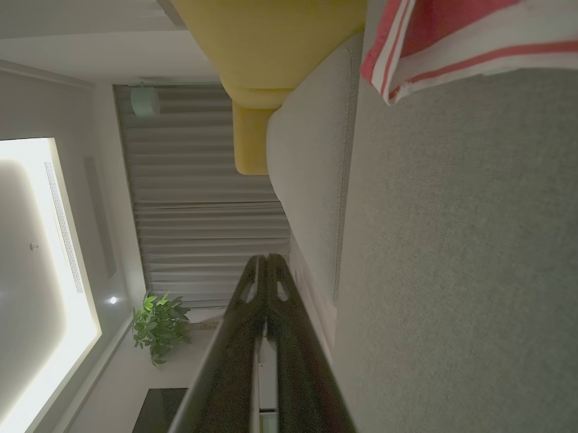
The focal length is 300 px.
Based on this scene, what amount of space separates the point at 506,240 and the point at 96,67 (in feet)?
9.654

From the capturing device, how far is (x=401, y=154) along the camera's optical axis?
245 millimetres

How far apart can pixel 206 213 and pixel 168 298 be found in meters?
1.151

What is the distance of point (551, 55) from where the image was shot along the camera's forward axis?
104mm

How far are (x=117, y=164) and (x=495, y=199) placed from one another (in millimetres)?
3871

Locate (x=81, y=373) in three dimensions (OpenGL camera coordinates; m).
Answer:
(-2.128, -1.614, -2.733)

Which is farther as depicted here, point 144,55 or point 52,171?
point 52,171

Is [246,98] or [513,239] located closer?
[513,239]

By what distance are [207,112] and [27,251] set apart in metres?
2.238

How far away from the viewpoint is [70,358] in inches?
106.18

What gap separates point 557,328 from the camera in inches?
4.82

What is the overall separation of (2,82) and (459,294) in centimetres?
304.0

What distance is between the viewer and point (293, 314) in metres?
0.075

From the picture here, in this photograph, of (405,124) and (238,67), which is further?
(238,67)

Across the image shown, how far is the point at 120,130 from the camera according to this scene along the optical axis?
330.3 centimetres

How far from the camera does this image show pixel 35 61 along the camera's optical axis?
6.586ft

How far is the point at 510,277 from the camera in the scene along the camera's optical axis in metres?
0.144

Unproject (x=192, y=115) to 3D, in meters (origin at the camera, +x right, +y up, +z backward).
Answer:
(-1.089, 1.146, -3.381)

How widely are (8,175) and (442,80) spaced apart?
9.901 feet

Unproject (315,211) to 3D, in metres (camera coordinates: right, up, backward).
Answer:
(0.058, 0.009, -0.680)

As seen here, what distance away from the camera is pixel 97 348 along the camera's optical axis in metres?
3.055

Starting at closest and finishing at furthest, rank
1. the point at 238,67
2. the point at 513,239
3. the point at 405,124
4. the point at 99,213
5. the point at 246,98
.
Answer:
the point at 513,239, the point at 405,124, the point at 238,67, the point at 246,98, the point at 99,213

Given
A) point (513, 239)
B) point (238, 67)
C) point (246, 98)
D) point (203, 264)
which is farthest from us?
point (203, 264)
